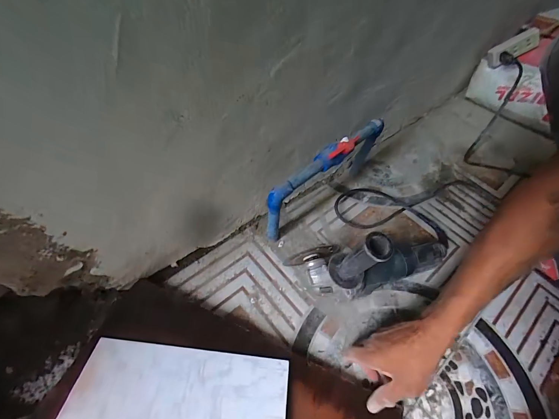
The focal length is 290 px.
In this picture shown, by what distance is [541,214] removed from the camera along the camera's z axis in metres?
0.306

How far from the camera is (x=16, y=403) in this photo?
0.397m

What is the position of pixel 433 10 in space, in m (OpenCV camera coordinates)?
(0.282, -0.364, 0.533)

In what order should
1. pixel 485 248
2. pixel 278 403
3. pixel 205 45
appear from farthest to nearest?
1. pixel 278 403
2. pixel 485 248
3. pixel 205 45

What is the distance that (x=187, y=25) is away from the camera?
0.889ft

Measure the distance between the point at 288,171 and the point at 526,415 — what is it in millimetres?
521

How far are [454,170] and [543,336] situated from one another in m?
0.384

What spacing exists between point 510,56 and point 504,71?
1.42 inches

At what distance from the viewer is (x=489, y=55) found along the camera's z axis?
74.2cm

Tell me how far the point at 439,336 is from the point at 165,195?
15.31 inches

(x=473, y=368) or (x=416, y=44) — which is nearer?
(x=473, y=368)

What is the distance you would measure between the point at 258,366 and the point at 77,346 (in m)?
0.283

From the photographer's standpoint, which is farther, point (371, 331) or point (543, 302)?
point (543, 302)

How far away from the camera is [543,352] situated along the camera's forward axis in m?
0.475

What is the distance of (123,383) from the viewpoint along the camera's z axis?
1.253 ft

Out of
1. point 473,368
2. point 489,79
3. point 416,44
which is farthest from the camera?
point 489,79

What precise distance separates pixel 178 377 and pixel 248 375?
96 millimetres

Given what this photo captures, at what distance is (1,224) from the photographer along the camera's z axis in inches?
10.68

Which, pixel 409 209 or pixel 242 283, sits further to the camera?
pixel 409 209

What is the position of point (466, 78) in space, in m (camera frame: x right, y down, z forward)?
(0.550, -0.385, 0.853)

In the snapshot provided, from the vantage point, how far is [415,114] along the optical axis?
80.4 centimetres

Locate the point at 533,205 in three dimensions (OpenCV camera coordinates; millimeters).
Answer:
(275, -4, 312)

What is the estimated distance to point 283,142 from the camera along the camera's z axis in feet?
1.568
